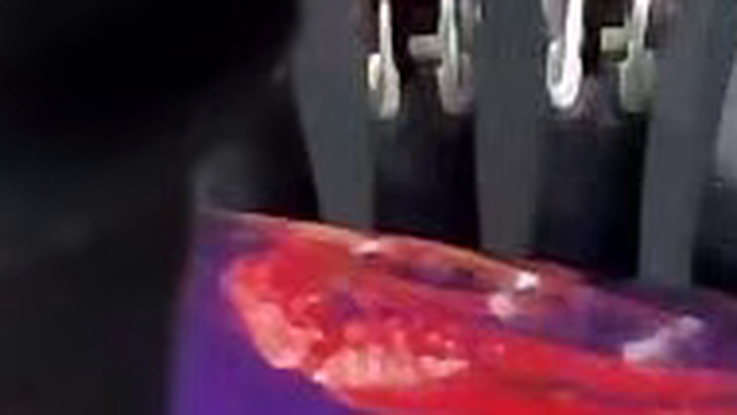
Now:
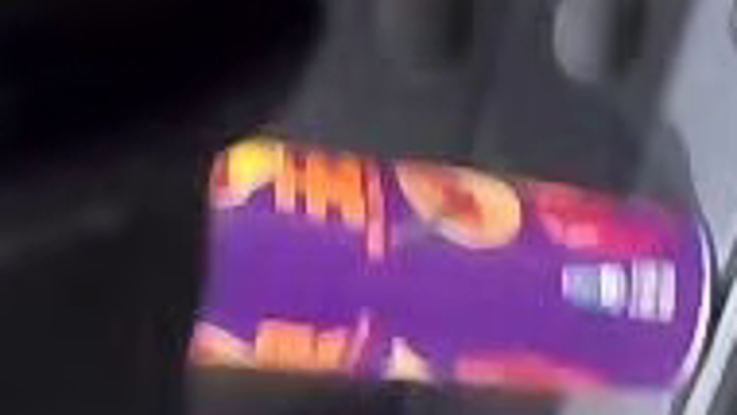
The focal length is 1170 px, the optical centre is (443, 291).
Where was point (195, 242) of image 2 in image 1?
on the gripper
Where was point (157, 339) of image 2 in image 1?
on the gripper
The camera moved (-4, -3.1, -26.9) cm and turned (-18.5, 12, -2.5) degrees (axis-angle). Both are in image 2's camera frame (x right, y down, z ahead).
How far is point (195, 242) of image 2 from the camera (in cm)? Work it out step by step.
Match in image 1: it moves with the camera, so can't triangulate
Depth ~ 7.4 cm
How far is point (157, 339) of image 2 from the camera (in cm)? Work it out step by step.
Match in image 1: it moves with the camera, so can't triangulate
Depth ~ 7.7 cm
